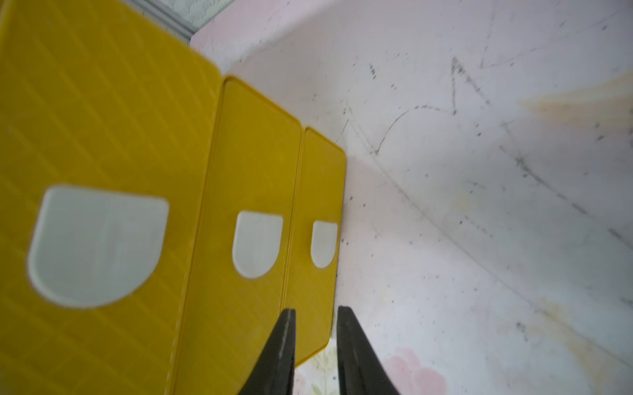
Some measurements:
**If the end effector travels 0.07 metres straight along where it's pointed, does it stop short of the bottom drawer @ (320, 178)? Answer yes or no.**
yes

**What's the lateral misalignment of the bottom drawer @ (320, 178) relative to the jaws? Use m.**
right: 0.005 metres

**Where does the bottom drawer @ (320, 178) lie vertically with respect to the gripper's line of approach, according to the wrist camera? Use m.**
up: 0.008 metres

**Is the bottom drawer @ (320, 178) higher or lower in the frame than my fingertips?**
higher

